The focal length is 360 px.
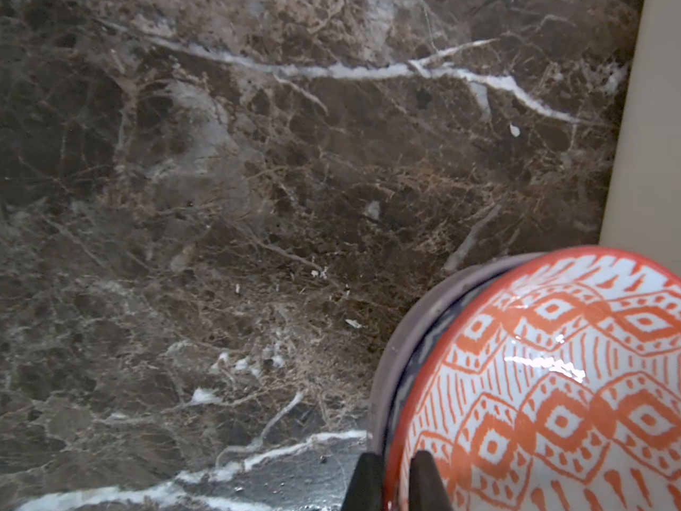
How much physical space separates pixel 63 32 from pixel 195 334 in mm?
121

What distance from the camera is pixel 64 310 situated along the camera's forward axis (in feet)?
0.521

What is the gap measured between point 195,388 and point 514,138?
0.185 m

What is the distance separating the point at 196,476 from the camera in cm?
16.0

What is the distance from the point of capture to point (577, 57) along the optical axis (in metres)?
0.176

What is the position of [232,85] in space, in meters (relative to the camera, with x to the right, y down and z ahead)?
(-0.044, -0.067, 0.164)

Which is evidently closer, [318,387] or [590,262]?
[590,262]

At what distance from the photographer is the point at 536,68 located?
0.571ft

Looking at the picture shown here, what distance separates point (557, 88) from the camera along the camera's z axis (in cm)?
17.5

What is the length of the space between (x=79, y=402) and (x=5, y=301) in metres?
0.045

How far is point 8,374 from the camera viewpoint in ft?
0.516

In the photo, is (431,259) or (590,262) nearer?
(590,262)

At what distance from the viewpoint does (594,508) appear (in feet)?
0.373

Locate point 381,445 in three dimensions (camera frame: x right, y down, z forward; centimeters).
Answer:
(1.0, 4.4, 8.5)

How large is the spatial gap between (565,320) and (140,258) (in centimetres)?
17.0

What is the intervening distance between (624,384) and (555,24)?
0.552 ft

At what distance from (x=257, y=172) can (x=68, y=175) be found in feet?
0.230

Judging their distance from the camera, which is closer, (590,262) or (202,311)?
(590,262)

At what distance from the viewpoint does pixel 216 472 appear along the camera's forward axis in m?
0.161

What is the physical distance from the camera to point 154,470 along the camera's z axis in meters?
0.160

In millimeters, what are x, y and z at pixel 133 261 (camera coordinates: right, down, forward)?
(-82, 3, 161)
